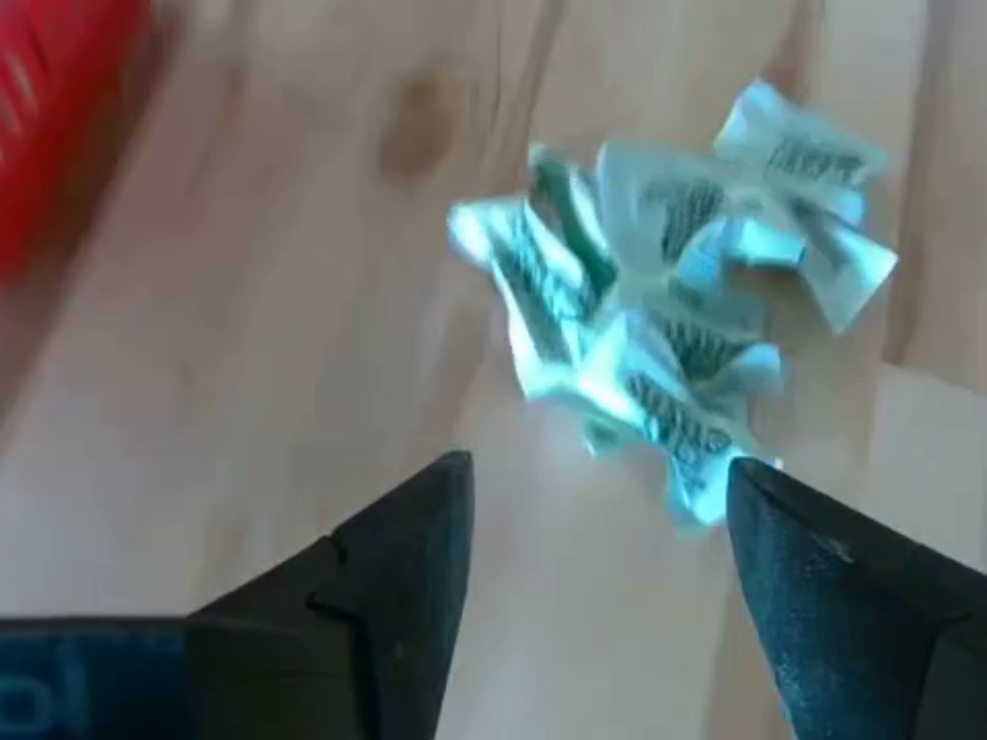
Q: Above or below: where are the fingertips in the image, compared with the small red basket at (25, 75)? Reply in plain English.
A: In the image, the fingertips are below the small red basket at (25, 75).
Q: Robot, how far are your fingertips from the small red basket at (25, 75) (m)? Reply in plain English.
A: The gap from the gripper tips to the small red basket at (25, 75) is around 0.154 meters.
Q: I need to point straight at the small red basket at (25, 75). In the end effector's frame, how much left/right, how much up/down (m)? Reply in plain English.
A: To line the gripper up with the small red basket at (25, 75) in its own frame, it should move 0.124 meters to the left and 0.068 meters up.
